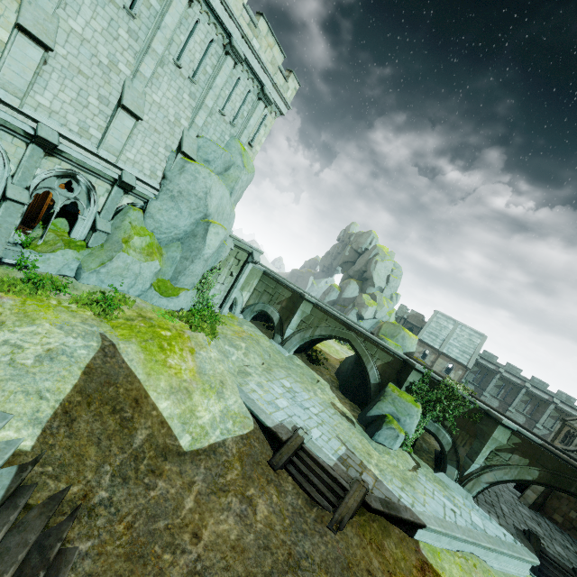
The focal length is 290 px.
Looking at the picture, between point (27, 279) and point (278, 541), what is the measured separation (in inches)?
500

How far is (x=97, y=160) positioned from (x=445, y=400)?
22582 millimetres

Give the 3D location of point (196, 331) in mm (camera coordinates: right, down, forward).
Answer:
(-4800, 2224, 14984)

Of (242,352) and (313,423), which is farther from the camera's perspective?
(242,352)

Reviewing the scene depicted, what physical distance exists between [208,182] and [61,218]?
734 centimetres

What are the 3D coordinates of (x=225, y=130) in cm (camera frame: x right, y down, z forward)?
(-369, -931, 1697)

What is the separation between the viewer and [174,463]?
30.3ft

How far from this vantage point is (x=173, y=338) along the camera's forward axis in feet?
42.9

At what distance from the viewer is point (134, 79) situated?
12.4m

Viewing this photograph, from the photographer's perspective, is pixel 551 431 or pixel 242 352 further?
pixel 551 431

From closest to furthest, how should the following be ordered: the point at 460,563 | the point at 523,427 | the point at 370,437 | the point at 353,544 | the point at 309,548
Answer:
the point at 309,548
the point at 353,544
the point at 460,563
the point at 370,437
the point at 523,427

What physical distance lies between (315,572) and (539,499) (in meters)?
22.0

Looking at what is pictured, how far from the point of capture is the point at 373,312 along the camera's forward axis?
50.6m

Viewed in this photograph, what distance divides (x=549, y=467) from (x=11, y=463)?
74.6 feet

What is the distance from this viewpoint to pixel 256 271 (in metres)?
25.4

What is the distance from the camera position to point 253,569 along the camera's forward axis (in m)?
7.62

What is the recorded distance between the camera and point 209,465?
9.88 metres

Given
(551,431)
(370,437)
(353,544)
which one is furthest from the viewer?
(551,431)

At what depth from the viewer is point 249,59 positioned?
51.7 ft

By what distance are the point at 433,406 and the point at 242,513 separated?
46.1ft

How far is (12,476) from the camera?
609cm

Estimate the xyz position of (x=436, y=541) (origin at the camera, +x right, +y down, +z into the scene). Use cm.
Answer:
(643, 1096, 1250)

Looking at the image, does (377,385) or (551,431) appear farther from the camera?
(551,431)
